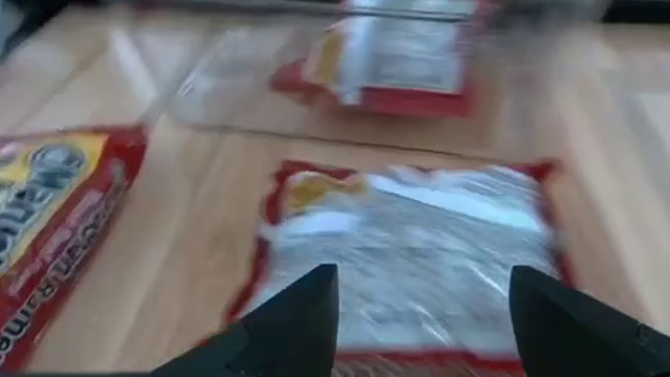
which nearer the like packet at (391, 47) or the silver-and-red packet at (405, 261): silver-and-red packet
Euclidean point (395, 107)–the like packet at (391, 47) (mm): 33
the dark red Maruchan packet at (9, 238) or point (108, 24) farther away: point (108, 24)
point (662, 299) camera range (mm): 181
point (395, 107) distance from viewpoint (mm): 268
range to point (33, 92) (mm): 370
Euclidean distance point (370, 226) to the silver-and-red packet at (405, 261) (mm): 26
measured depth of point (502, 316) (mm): 172
